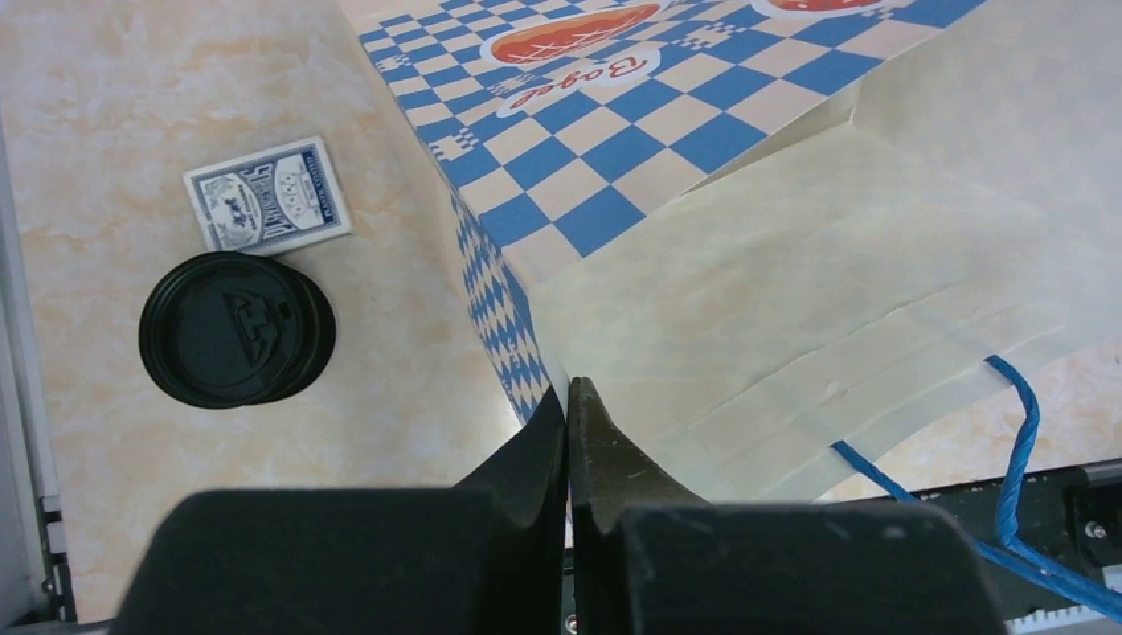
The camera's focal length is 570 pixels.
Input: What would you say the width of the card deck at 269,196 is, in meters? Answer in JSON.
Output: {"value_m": 0.092}
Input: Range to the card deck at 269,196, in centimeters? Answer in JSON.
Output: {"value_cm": 37.0}
